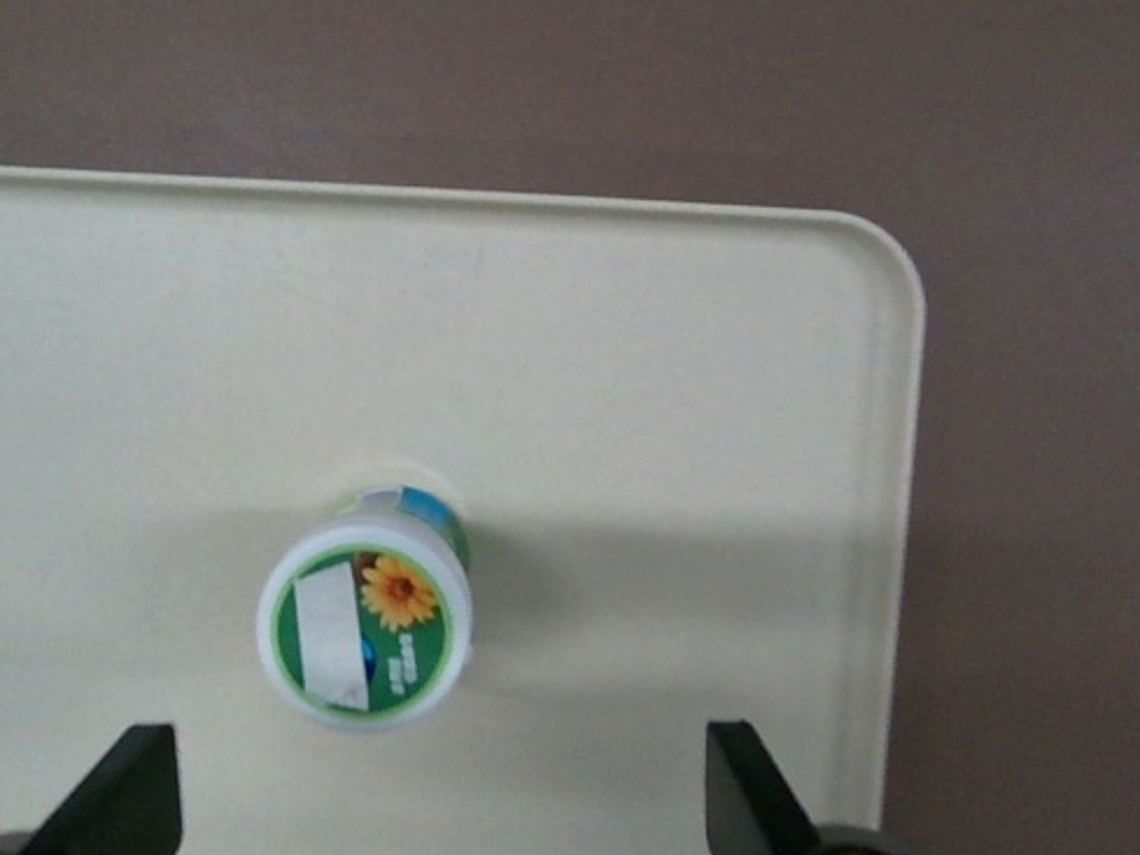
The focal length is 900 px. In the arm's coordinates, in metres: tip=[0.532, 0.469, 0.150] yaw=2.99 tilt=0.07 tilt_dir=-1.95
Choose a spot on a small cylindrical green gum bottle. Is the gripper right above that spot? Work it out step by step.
Small cylindrical green gum bottle: pixel (367, 616)
Going straight down, the gripper lands at: (461, 618)
Offset right in the picture ≈ -0.023 m
Offset up in the picture ≈ 0.001 m
Picture right, in the arm's axes = (cos(yaw), sin(yaw)) = (cos(2.99), sin(2.99)) = (-0.989, 0.151)
Picture up, in the arm's axes = (-sin(yaw), cos(yaw)) = (-0.151, -0.989)
Move = offset right · picture right + offset up · picture up = -0.023 · (-0.989, 0.151) + 0.001 · (-0.151, -0.989) = (0.023, -0.004) m
New position = tip + move = (0.532, 0.469) + (0.023, -0.004) = (0.555, 0.465) m
Length of the move = √(0.023² + (-0.004)²) = 0.023 m
Lined up (within 0.02 m)? 0.023 ≥ 0.02, so no
